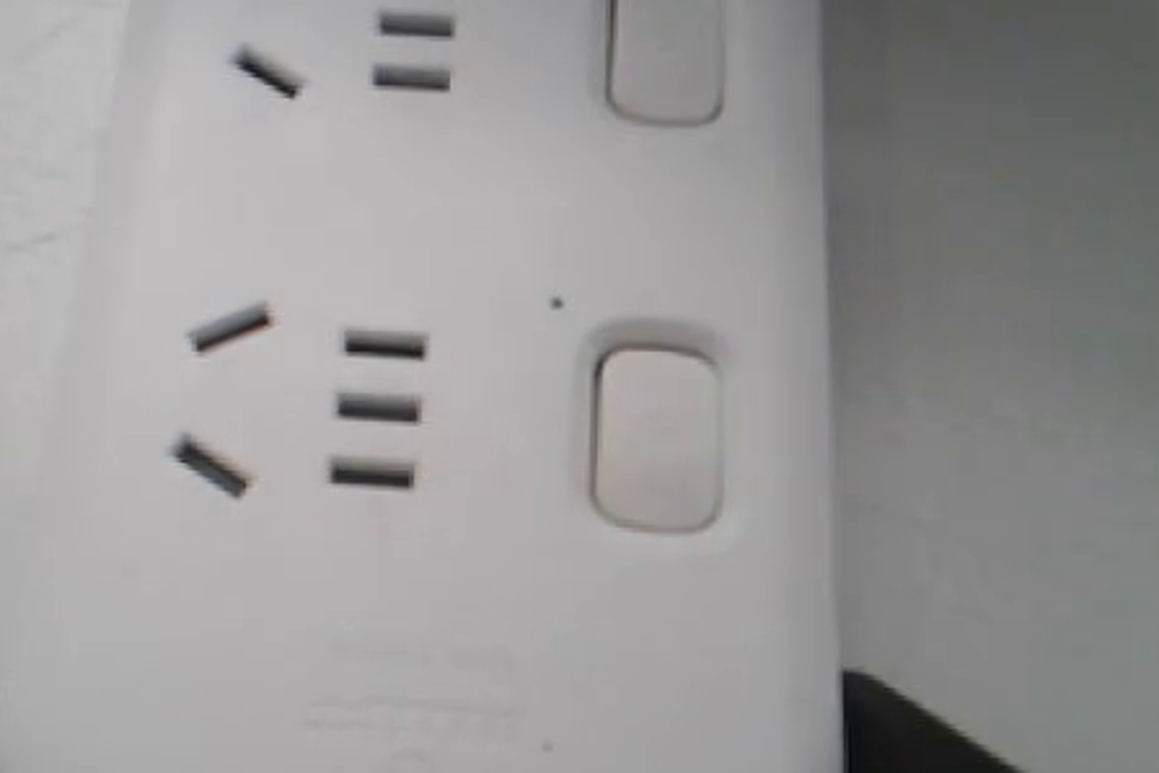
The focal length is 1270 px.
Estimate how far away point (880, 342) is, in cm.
15.2
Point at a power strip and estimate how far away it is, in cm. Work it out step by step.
Pixel: (417, 707)
Edge pixels: (47, 479), (829, 479)
Size in the image = 829 - 47 = 782 px
True size ≈ 6.6 cm
Distance = focal length × true size / size in the image = 1270 × 6.6 / 782 = 10.7 cm
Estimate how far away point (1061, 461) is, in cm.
14.8
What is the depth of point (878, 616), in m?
0.14
